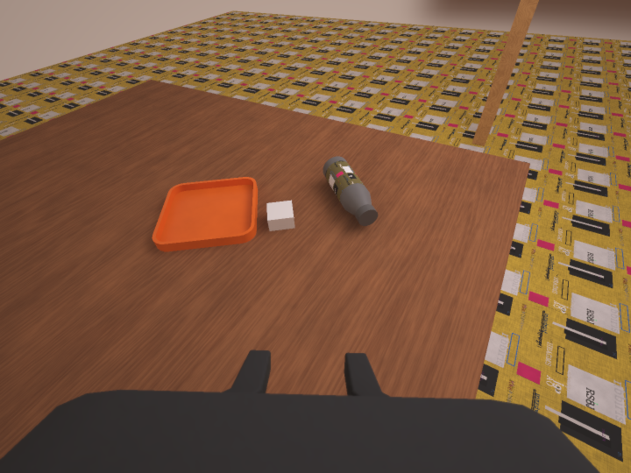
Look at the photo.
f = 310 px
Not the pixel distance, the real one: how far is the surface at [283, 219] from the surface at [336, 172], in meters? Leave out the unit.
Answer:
0.118
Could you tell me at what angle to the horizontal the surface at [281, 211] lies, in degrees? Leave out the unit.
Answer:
0
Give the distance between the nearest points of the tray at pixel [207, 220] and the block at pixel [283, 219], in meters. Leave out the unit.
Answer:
0.019
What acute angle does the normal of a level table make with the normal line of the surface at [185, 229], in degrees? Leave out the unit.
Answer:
0
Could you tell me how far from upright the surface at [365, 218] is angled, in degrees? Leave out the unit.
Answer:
1
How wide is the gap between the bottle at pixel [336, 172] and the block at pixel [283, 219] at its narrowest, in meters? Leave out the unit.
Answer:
0.071
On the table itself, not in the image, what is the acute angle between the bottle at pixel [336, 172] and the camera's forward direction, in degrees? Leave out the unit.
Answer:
15
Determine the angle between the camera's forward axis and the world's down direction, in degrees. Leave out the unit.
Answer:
45
